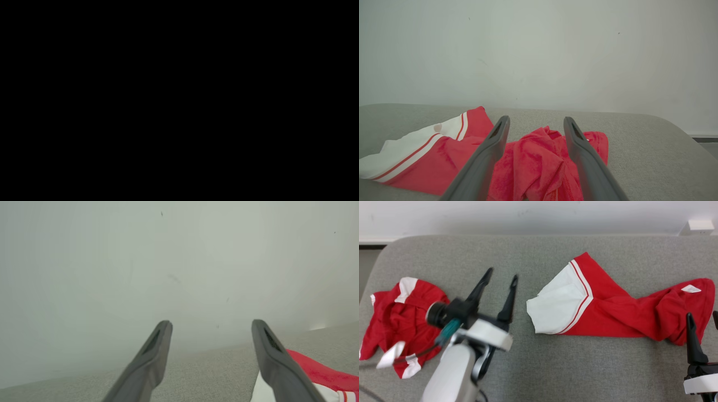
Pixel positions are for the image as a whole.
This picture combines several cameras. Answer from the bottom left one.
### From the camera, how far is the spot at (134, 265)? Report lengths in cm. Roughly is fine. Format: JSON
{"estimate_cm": 52}

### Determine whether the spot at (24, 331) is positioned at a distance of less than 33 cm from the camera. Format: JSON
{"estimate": false}

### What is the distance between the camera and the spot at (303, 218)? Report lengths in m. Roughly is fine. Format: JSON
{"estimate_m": 0.55}

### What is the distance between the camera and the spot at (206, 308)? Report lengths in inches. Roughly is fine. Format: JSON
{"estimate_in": 24}

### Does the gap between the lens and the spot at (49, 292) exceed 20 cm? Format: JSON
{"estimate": true}

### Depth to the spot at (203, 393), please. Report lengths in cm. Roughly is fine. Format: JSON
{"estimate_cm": 28}

